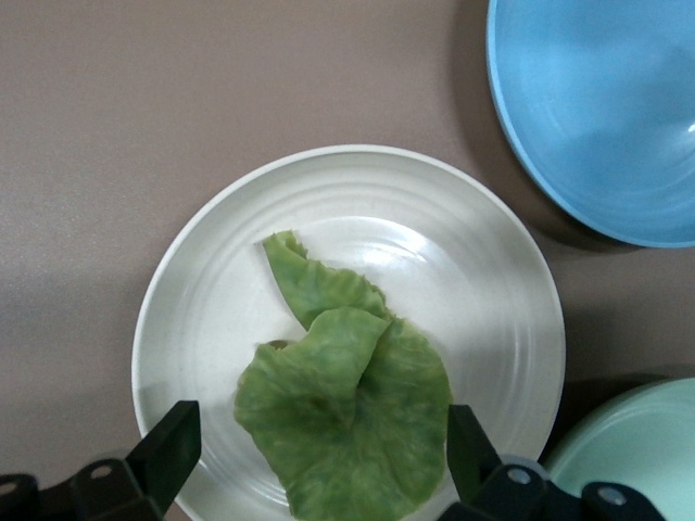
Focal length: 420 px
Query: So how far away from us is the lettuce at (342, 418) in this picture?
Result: 19.6 centimeters
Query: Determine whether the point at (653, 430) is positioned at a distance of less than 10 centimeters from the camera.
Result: no
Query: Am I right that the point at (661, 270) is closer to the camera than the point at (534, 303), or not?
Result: no
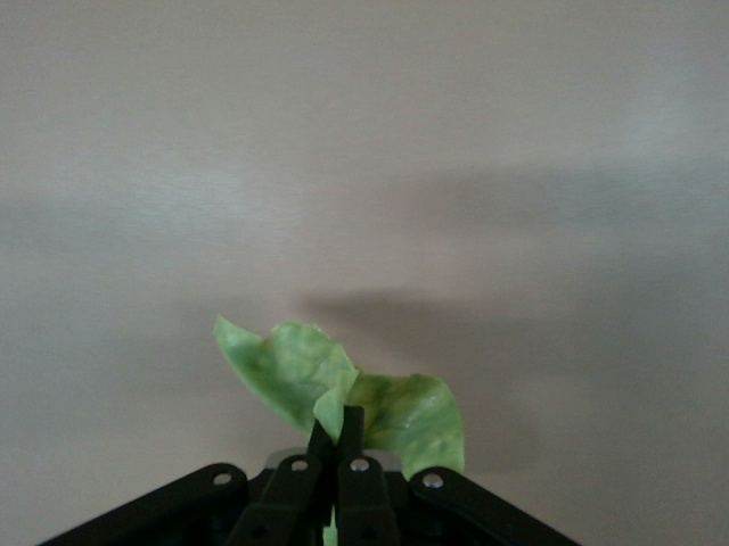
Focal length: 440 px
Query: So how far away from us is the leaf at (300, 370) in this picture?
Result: 15.4 centimeters
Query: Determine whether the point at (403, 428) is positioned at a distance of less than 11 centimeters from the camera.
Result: no
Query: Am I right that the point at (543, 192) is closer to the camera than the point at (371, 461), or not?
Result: no
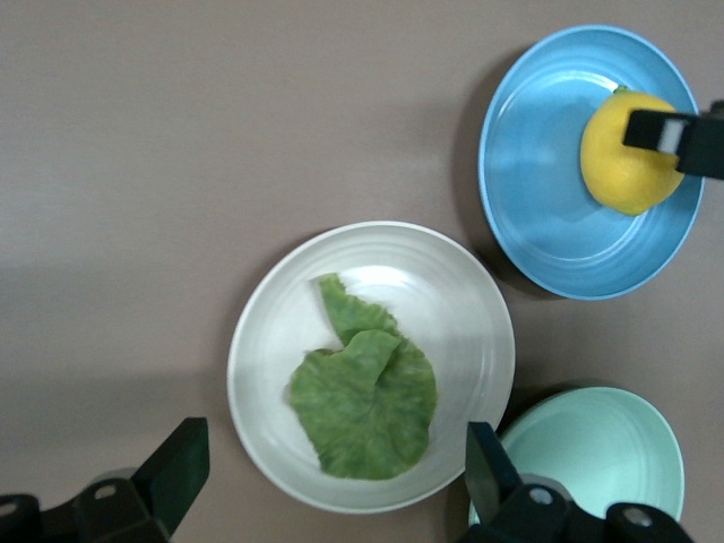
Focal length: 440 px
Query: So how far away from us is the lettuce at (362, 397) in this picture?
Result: 29.7 centimeters
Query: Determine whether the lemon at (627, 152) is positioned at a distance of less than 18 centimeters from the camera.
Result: no
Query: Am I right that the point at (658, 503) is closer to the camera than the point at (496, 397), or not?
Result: no
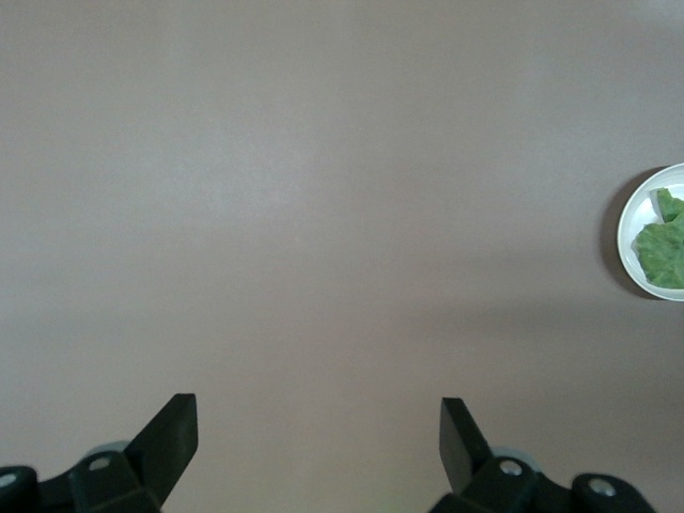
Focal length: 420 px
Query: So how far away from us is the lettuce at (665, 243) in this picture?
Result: 59.5 centimeters
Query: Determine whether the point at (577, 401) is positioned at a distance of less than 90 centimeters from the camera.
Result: yes
